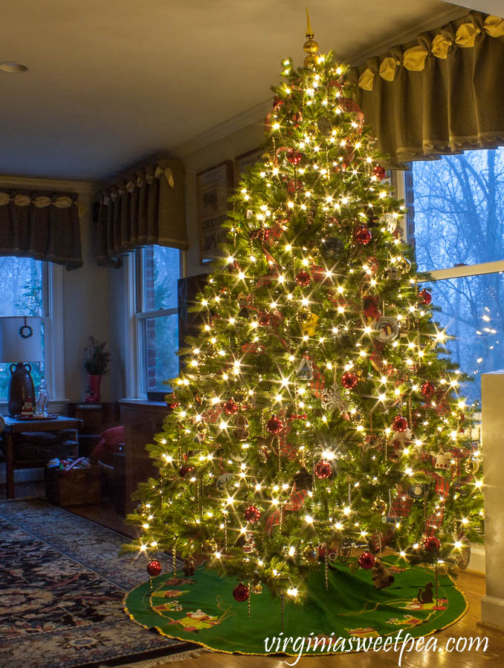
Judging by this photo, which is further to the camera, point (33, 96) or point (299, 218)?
point (33, 96)

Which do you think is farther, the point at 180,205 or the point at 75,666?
the point at 180,205

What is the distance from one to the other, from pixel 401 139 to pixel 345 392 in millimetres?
1429

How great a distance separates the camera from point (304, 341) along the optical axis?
2.76 metres

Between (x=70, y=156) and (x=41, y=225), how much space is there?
0.83 meters

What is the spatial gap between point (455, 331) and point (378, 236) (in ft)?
2.81

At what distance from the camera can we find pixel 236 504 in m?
2.78

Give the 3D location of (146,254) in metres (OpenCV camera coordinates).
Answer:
(-0.92, -0.68, 6.29)

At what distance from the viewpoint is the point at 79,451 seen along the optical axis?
6180 mm

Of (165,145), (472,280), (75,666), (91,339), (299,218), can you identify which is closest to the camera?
(75,666)

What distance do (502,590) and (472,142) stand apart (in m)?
1.87

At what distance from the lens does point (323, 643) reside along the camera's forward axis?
8.00 feet

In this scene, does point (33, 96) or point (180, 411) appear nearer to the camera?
point (180, 411)

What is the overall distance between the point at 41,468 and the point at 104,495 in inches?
48.8

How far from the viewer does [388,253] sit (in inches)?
114

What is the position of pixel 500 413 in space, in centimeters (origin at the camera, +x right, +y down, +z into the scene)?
(91, 29, 266)

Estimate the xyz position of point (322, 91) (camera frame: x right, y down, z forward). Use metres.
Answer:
(0.29, -1.01, 3.02)

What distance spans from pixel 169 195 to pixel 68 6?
227 centimetres

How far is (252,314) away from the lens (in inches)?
116

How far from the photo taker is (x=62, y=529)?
4371 mm

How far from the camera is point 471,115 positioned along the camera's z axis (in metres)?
3.19

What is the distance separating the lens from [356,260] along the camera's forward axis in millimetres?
2863

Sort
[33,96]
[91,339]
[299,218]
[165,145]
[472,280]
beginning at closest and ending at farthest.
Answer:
[299,218]
[472,280]
[33,96]
[165,145]
[91,339]
